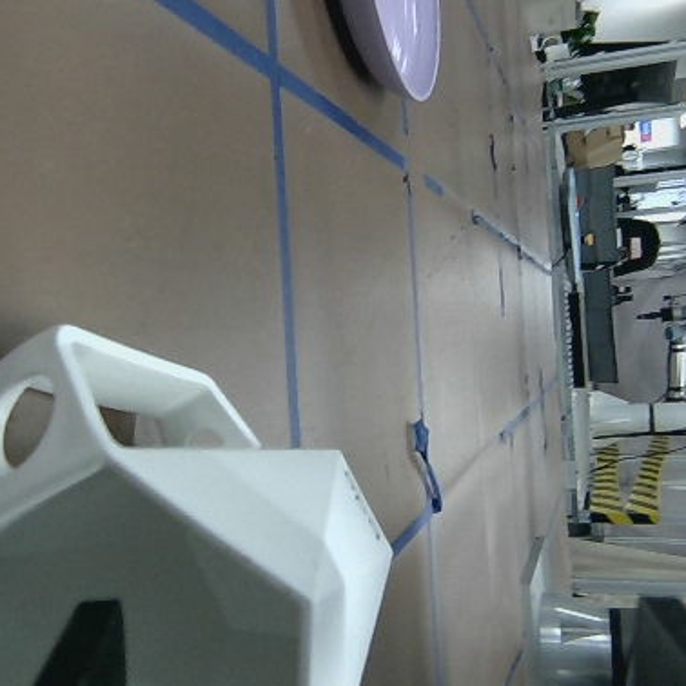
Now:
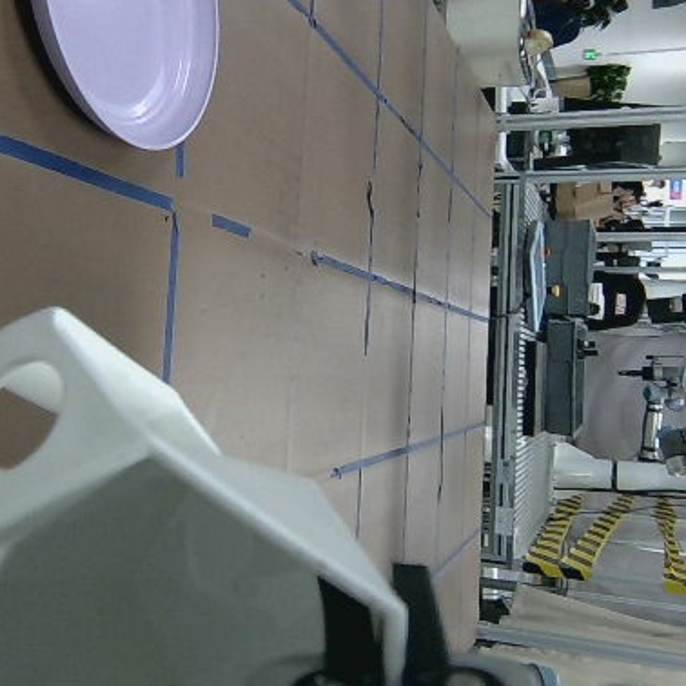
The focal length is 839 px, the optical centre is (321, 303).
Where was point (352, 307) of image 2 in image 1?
[493, 266]
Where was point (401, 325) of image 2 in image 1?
[516, 282]
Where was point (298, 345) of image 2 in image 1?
[474, 308]
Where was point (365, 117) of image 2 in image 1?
[483, 67]
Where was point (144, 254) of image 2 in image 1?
[396, 219]
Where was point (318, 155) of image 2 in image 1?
[465, 108]
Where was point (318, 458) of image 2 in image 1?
[491, 423]
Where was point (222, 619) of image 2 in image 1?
out of view
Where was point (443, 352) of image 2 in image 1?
[535, 308]
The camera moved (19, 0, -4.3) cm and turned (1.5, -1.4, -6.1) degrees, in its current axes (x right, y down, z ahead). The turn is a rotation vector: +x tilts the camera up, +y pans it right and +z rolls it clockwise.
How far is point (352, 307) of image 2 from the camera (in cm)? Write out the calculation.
In image 1: (493, 266)
Lens distortion: small
Corrected for the turn = (493, 266) rotated by (-1.5, 1.4, 6.1) degrees = (516, 307)
Disparity in x = 516 - 352 = 164 px
Pixels from centre = 516 - 321 = 195 px
Depth = (focal length × move right - pixels from centre × move ahead) / disparity = (839 × 19 - 195 × (-4.3)) / 164 = (15941 - (-838.5)) / 164 = 16779.5 / 164 = 102.3 cm
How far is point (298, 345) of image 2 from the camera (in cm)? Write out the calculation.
In image 1: (474, 308)
Lens distortion: small
Corrected for the turn = (474, 308) rotated by (-1.5, 1.4, 6.1) degrees = (493, 347)
Disparity in x = 493 - 298 = 195 px
Pixels from centre = 493 - 321 = 172 px
Depth = (focal length × move right - pixels from centre × move ahead) / disparity = (839 × 19 - 172 × (-4.3)) / 195 = (15941 - (-739.6)) / 195 = 16680.6 / 195 = 85.5 cm
